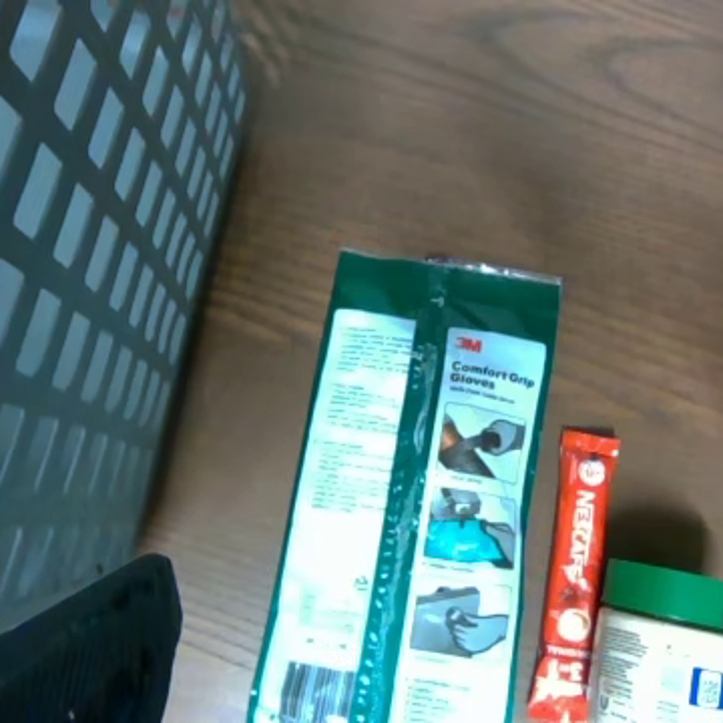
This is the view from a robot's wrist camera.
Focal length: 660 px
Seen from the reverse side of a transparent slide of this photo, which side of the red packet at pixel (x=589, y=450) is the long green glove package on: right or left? right
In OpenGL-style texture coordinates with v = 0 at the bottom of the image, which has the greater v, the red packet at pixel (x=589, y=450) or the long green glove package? the red packet
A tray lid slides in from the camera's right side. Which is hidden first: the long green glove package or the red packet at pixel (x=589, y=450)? the red packet
